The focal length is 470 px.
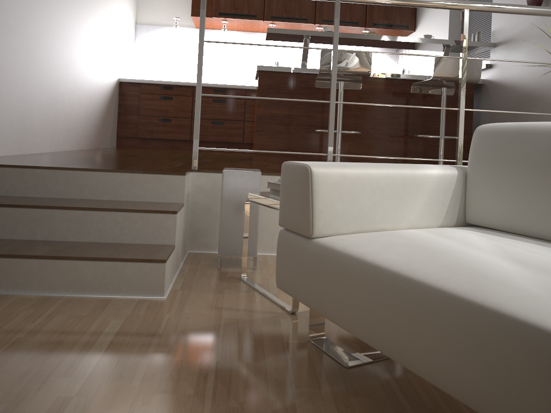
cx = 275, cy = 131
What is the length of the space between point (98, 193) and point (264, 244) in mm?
922

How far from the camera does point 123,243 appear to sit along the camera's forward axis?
6.76ft

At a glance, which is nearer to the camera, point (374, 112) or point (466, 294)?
point (466, 294)

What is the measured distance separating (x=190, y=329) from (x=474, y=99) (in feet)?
11.3

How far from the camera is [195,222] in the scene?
2590 millimetres

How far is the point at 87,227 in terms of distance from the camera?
2.06 m

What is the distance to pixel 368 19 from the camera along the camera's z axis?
5694 millimetres

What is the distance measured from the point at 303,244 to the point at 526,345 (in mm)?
657

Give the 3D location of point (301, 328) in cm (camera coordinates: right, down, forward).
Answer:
(9, 68, 161)

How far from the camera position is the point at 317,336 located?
1528 mm

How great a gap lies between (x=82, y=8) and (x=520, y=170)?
12.7ft

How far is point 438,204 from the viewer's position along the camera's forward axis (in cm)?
152

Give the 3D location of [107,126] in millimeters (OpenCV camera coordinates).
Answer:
(-1825, -49, 5130)

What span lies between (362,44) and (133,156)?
2089 mm

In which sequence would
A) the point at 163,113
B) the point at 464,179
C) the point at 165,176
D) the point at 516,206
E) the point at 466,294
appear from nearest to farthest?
the point at 466,294
the point at 516,206
the point at 464,179
the point at 165,176
the point at 163,113

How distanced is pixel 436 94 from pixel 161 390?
10.5 ft

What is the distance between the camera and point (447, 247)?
1.16 meters

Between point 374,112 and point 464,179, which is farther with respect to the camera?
point 374,112

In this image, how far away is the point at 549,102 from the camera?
3139mm

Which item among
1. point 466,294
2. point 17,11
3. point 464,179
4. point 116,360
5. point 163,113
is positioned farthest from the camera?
point 163,113

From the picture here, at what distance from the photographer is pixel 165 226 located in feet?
6.85

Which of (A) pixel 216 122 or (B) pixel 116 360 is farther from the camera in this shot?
(A) pixel 216 122

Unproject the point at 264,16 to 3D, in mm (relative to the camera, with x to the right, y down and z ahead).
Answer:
(-131, -1362, 5617)
